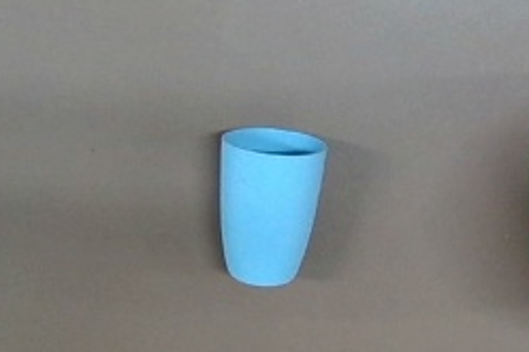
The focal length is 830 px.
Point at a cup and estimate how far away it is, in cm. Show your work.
Pixel: (269, 163)
Endpoints: (254, 285), (277, 129)
Apparent size = sqrt((277 - 254)^2 + (285 - 129)^2) = 158 px
Real size ≈ 11.9 cm
Distance from the camera = focal length * real size / apparent size = 830 * 11.9 / 158 = 62.5 cm
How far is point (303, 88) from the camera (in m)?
0.639
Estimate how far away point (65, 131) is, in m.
0.645
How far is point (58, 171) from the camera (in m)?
0.649
